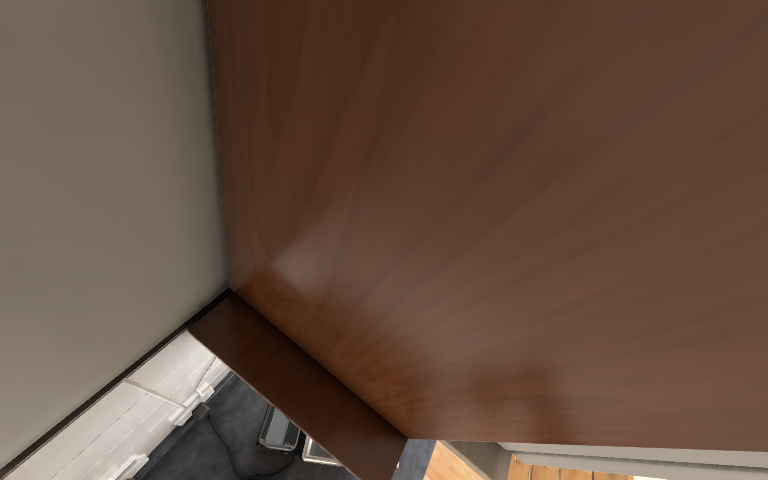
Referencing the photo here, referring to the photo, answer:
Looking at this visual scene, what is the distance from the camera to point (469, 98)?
0.284 feet

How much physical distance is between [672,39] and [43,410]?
0.392m

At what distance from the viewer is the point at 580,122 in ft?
0.250

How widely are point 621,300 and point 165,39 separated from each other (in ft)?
0.668

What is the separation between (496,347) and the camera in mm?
150

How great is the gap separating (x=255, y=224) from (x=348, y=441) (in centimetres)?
25.9

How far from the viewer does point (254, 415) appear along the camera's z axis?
74.8 centimetres

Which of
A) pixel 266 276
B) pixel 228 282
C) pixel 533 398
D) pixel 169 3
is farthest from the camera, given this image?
pixel 228 282

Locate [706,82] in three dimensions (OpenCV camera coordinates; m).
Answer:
(0.071, -0.034, 0.061)

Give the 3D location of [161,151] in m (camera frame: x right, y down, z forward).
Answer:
(-0.117, -0.047, 0.147)

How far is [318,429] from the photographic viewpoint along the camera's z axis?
302 mm

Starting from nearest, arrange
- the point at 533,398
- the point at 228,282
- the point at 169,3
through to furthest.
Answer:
the point at 169,3
the point at 533,398
the point at 228,282

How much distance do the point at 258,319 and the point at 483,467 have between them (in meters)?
0.320

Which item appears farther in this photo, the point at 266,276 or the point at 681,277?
the point at 266,276

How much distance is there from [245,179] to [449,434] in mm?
275

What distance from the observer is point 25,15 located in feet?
0.268

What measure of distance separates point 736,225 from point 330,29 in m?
0.131

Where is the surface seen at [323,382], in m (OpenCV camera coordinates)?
(-0.071, 0.167, 0.328)

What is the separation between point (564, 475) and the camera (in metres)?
1.451

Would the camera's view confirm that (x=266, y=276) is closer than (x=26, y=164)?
No

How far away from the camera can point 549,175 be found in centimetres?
8.8

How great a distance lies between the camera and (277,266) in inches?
9.15

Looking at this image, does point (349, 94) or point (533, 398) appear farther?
point (533, 398)
